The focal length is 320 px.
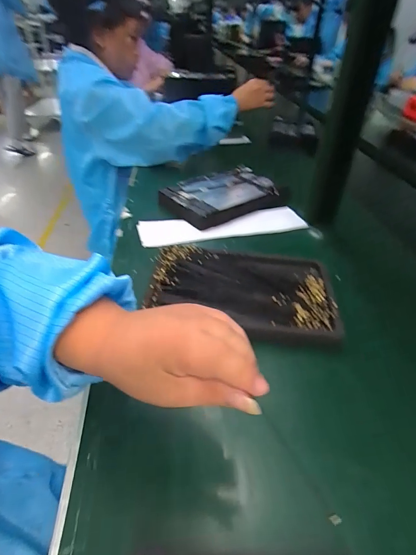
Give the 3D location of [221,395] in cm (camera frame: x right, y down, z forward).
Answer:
(0.8, 7.4, 19.8)

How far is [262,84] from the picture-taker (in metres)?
0.722

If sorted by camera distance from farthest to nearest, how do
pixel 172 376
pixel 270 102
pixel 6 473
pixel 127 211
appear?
pixel 270 102 → pixel 127 211 → pixel 6 473 → pixel 172 376

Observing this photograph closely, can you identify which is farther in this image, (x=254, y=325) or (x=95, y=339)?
(x=254, y=325)

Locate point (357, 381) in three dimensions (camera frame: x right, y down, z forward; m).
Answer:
(0.157, 0.109, 0.334)

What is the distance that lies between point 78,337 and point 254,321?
22.4 cm

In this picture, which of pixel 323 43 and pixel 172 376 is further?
pixel 323 43

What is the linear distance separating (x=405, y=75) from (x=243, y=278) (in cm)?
151.9

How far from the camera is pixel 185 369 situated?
7.68 inches

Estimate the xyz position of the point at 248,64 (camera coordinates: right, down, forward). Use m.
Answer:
(0.306, -1.609, 2.399)

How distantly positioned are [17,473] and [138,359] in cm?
24.9

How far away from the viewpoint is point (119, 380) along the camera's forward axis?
218 mm

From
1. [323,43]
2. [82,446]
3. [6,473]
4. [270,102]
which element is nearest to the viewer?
[82,446]

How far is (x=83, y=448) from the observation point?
28.6 centimetres

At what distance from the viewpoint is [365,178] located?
79.3 cm

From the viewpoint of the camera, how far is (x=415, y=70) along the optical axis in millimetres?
1359

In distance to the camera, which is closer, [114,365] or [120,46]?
[114,365]

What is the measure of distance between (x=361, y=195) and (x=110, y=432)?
78.8cm

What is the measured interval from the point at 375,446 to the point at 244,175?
0.569m

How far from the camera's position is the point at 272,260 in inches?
19.10

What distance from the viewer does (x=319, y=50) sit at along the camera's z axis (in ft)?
5.478

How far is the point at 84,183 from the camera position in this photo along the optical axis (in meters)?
0.917

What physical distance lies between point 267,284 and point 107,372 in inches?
10.95
